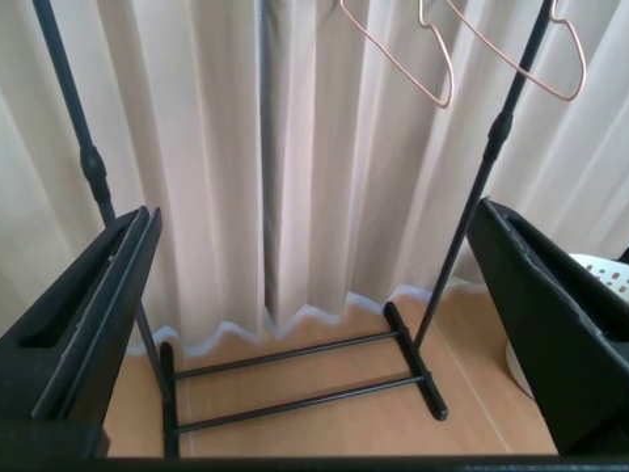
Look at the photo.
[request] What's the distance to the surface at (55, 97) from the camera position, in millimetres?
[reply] I'd say 755 mm.
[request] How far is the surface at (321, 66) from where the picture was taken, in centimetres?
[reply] It's roughly 88.7 cm from the lens.
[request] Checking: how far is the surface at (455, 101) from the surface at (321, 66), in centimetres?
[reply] I'd say 39.3 cm.
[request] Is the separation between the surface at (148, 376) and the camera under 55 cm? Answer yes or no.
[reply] no
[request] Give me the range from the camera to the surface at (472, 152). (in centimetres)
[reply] Roughly 117.1 cm from the viewpoint.
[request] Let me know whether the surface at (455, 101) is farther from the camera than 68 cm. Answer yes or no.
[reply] yes
